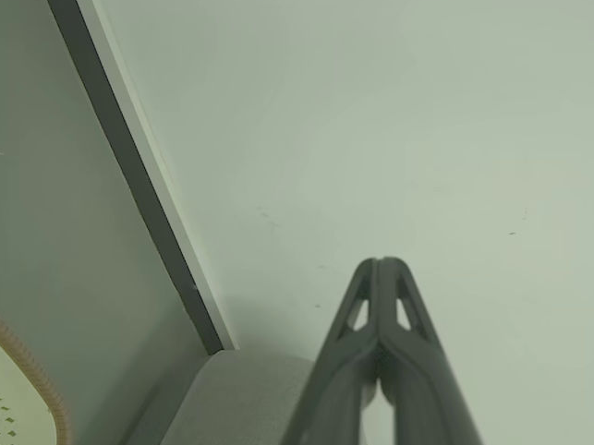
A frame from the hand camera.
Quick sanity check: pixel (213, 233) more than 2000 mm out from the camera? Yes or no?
no

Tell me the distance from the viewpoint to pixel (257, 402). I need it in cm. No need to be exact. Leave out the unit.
71

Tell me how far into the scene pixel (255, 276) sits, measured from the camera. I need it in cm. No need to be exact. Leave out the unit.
77

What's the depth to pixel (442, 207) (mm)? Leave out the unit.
636

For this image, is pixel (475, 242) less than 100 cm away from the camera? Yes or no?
yes

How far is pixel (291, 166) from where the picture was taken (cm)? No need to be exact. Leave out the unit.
66

